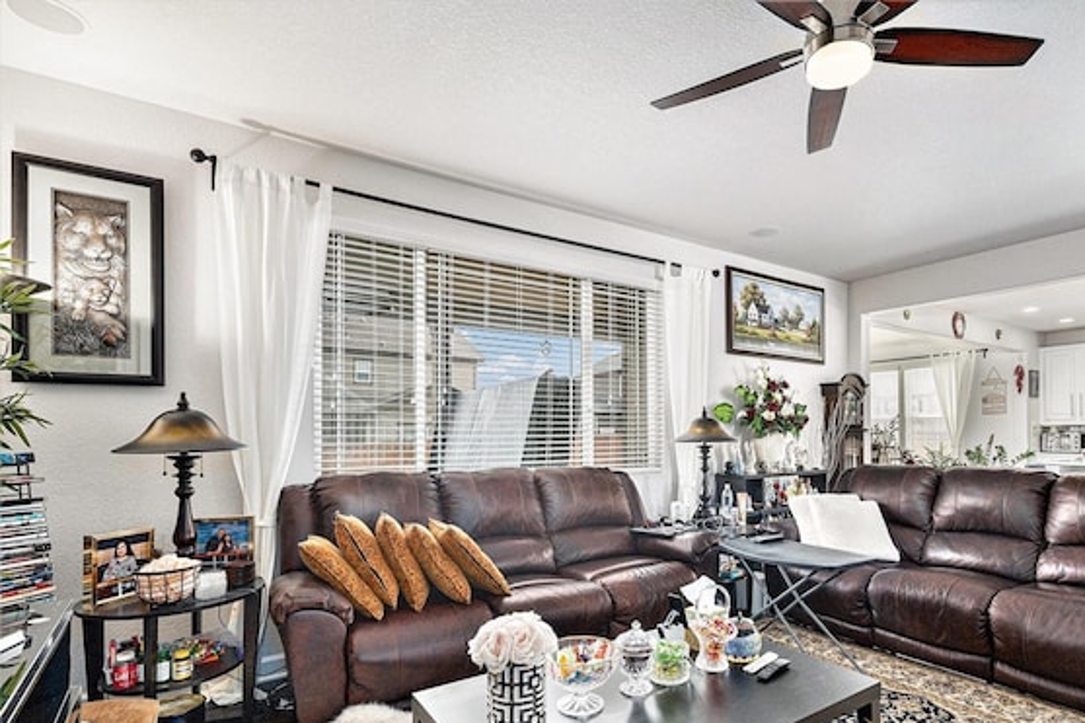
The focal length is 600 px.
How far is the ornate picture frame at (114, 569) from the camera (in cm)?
228.4
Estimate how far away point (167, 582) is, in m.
2.20
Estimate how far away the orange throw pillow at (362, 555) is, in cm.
250.0
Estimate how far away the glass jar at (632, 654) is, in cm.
184.6
